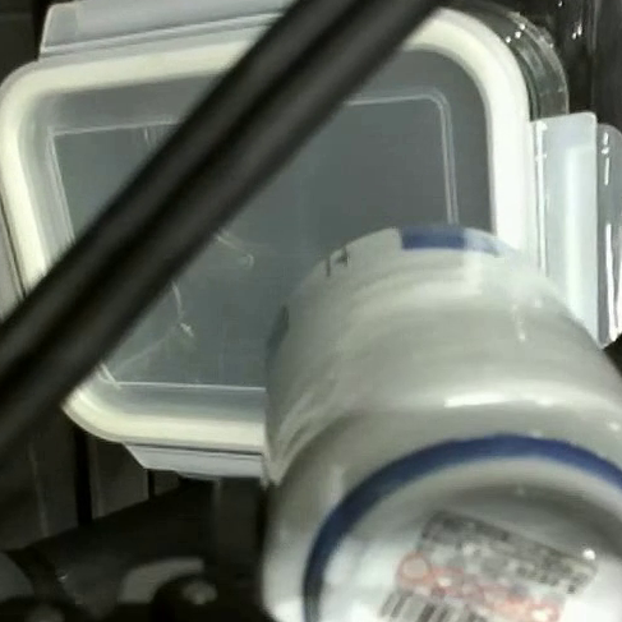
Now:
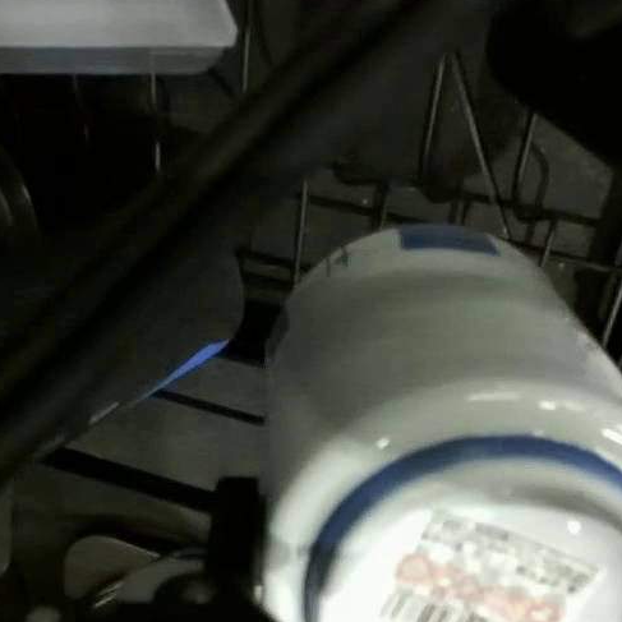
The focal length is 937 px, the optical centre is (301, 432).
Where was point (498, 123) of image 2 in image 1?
out of view
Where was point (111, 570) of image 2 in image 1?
out of view
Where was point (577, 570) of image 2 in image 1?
moved
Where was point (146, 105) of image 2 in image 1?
hidden
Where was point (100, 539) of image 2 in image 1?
out of view
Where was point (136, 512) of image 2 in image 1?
out of view
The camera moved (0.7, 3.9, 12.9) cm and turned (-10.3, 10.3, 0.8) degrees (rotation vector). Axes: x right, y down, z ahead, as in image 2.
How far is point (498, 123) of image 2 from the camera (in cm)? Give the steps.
In image 1: out of view, so can't triangulate
Estimated depth ≈ 30.8 cm
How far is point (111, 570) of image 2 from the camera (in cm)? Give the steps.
In image 1: out of view, so can't triangulate
Estimated depth ≈ 51.9 cm
